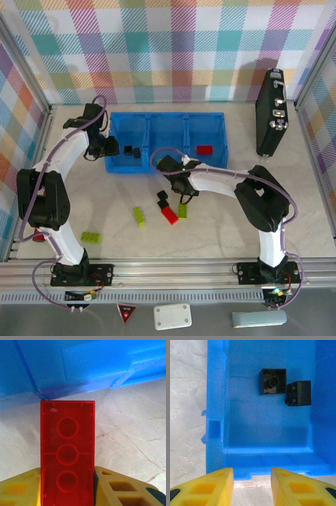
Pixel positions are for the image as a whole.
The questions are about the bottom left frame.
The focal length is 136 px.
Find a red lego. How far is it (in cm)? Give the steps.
Position in the image: (67, 443)
Edge pixels: (40, 453), (94, 453)
Size in pixels = 94 - 40 = 54 px
Physical size ≈ 3.2 cm
Distance from the camera = focal length * physical size / size in pixels = 136 * 3.2 / 54 = 8.1 cm
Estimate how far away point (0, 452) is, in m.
0.11
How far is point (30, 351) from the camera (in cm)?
4.7
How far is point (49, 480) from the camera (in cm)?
8.1
